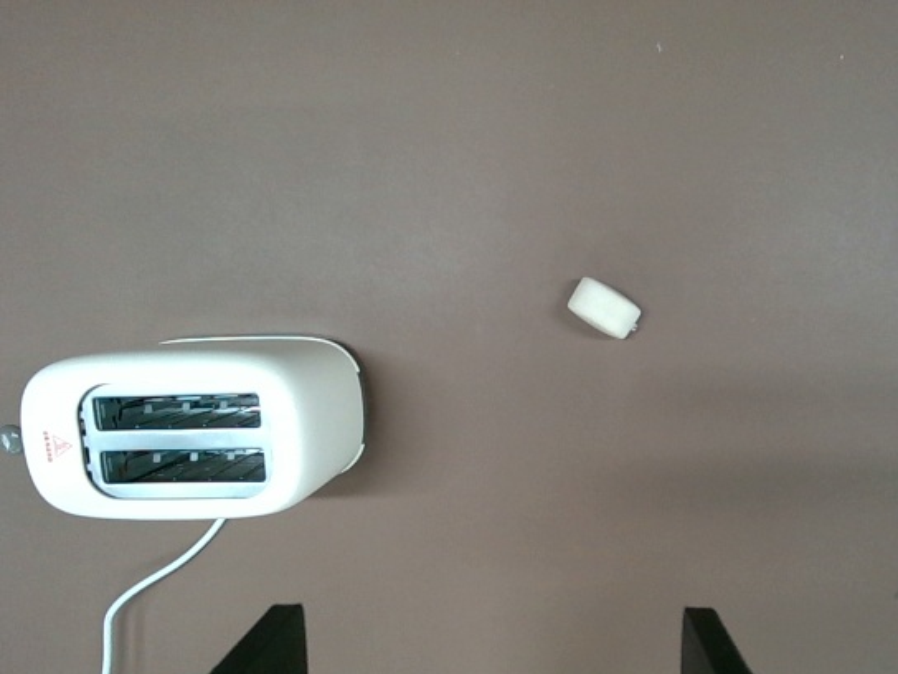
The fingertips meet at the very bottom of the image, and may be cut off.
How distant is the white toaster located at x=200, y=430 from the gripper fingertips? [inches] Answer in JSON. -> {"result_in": 16.3}
